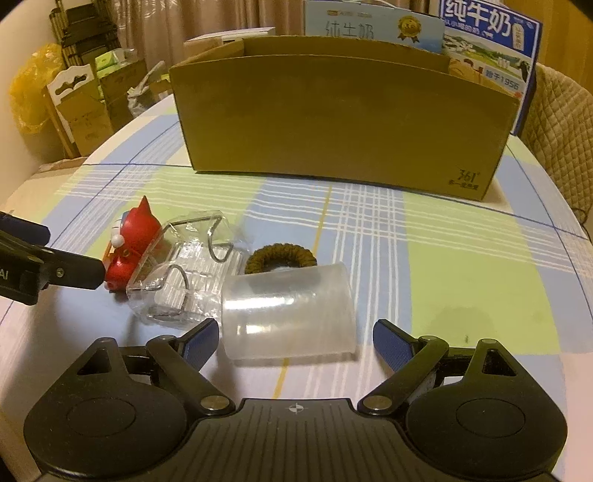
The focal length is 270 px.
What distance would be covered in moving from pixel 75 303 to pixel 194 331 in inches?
6.33

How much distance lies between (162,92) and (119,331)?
106.1 cm

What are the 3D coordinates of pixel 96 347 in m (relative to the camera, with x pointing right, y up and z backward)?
(-0.066, -0.029, -0.070)

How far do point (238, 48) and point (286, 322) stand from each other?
38.8 centimetres

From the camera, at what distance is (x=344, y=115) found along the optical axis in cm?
21.7

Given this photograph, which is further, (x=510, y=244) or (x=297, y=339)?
(x=510, y=244)

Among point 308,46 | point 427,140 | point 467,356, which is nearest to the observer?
point 467,356

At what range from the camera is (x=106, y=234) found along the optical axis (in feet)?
0.762

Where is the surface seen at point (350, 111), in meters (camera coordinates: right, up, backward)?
(0.047, 0.125, -0.213)

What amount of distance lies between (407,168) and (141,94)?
110.0 cm

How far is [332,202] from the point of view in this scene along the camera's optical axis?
0.830ft

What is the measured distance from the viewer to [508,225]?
233mm

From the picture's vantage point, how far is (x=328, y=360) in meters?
0.156

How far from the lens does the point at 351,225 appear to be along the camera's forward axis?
0.233 meters

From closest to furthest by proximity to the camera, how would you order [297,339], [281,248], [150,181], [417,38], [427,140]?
[297,339] → [281,248] → [427,140] → [150,181] → [417,38]

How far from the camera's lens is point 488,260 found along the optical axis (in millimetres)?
203

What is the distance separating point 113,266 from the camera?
164mm

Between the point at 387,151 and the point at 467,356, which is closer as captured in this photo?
the point at 467,356

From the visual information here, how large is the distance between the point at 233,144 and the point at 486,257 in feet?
0.867

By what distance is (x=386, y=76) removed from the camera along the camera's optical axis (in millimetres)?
181

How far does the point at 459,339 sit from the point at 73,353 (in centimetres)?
27.7

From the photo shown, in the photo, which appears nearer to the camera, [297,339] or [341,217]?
[297,339]

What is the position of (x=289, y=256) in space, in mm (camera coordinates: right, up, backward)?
(-5, 1, -195)
